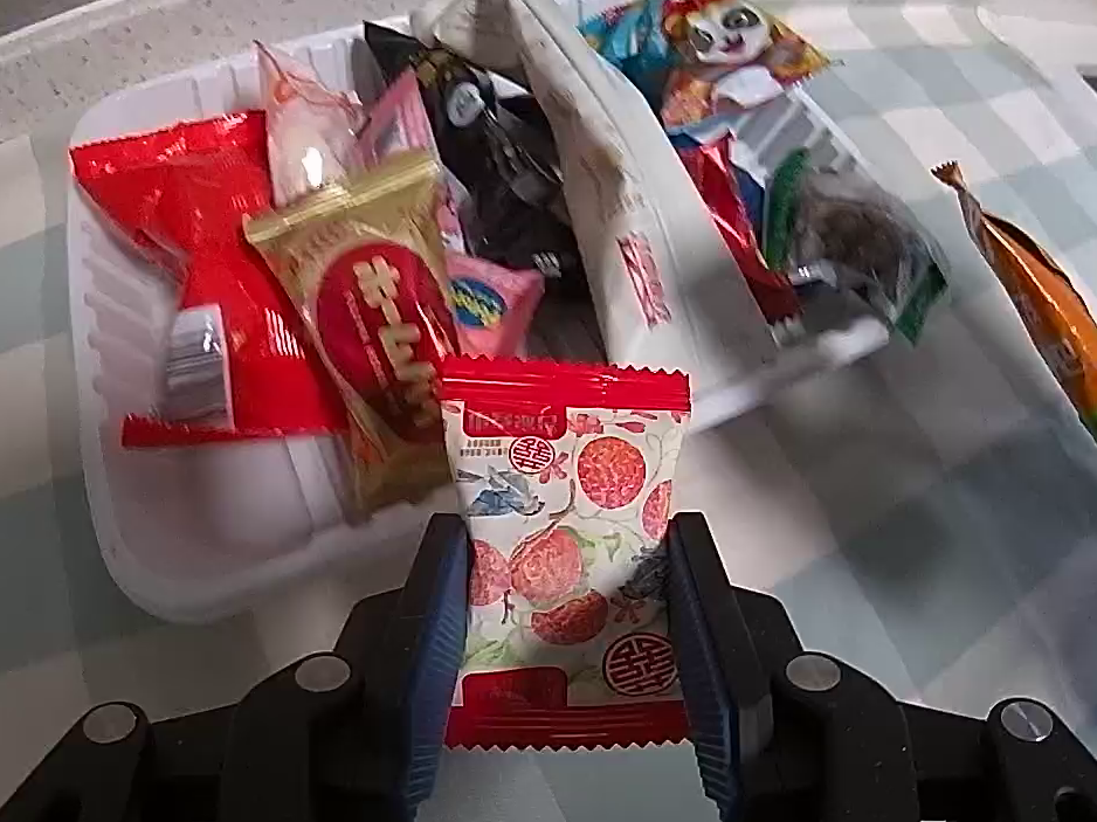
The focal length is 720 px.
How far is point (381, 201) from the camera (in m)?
0.172
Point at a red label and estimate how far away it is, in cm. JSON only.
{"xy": [383, 318], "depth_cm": 16.7}
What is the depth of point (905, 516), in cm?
21.1
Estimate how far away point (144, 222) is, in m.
0.176
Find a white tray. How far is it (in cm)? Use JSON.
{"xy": [200, 530], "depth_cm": 17.3}
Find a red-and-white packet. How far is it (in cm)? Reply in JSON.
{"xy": [564, 455], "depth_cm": 12.1}
